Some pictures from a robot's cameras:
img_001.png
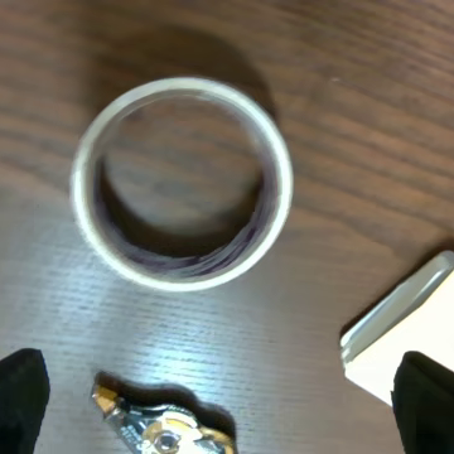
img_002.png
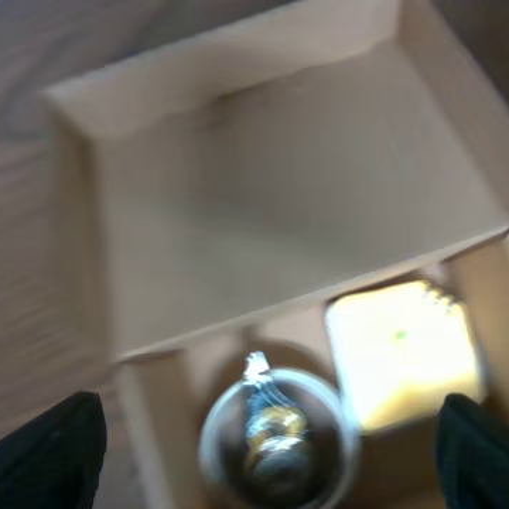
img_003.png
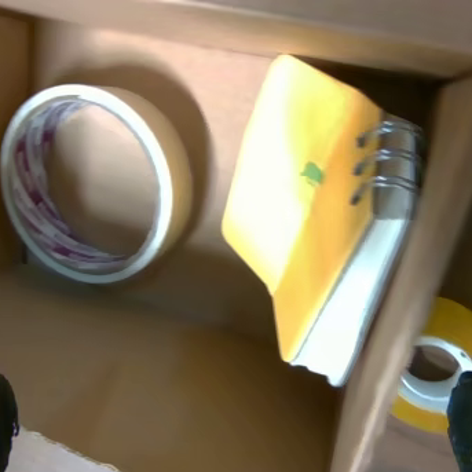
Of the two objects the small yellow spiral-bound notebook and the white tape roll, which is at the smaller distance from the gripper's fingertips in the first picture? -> The white tape roll
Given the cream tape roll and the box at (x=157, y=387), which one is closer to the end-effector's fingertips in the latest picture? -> The box
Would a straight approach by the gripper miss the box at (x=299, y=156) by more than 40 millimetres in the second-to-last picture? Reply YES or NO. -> NO
